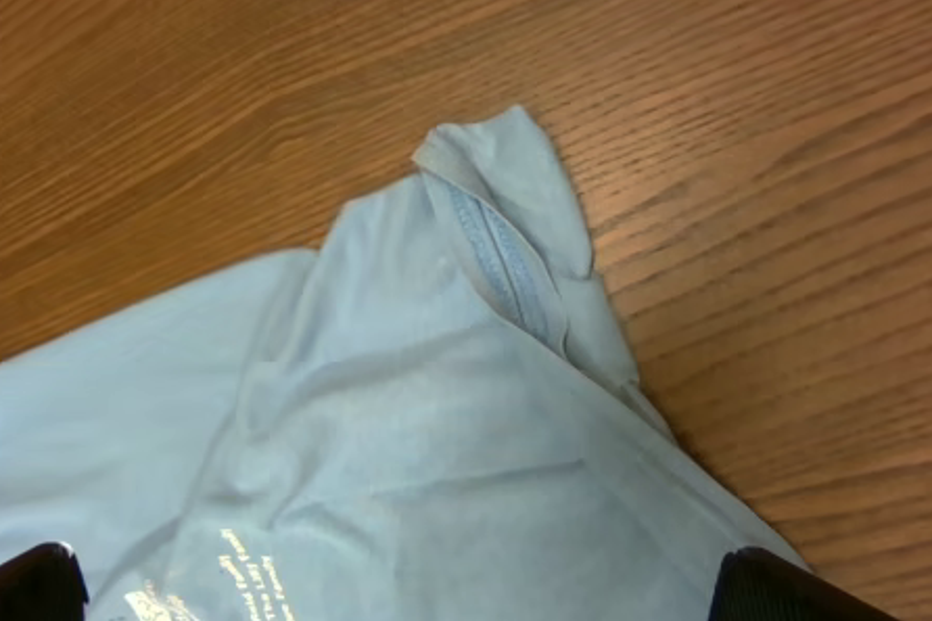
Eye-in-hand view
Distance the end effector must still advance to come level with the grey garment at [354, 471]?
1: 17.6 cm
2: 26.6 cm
1
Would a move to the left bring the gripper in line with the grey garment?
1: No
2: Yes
2
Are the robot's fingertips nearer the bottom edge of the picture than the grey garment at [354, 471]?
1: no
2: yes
2
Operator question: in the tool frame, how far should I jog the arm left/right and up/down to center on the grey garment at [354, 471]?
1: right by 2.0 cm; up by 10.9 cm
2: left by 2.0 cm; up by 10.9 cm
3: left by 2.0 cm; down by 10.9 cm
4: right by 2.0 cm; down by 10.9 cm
3
